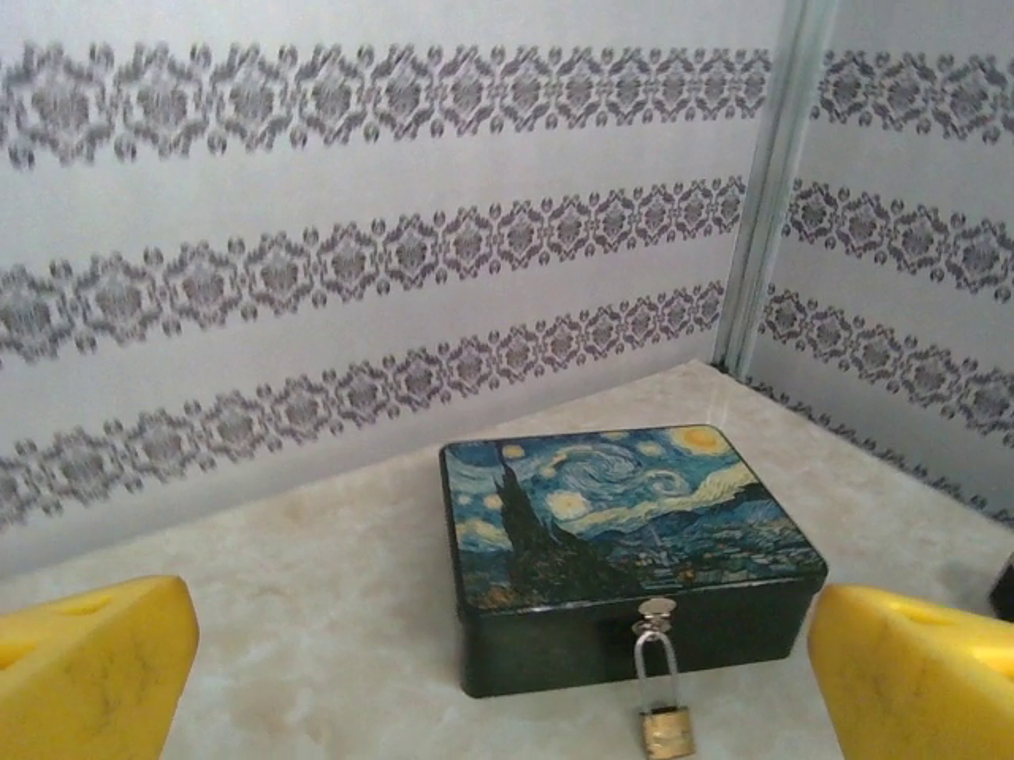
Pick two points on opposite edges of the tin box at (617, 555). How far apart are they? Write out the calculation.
Actual span ~ 24.2 cm
Edges: (453, 571), (805, 537)
Span in pixels = sqrt((805 - 453)**2 + (571 - 537)**2) = 354 px
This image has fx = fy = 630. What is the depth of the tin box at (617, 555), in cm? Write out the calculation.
Depth = focal length * actual span / span in pixels = 630 * 24.2 / 354 = 43.1 cm
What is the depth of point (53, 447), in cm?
48.5
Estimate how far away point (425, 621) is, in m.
0.465
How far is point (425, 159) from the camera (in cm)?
54.4
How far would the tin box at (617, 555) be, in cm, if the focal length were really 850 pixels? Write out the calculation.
Depth = focal length * actual span / span in pixels = 850 * 24.2 / 354 = 58.1 cm
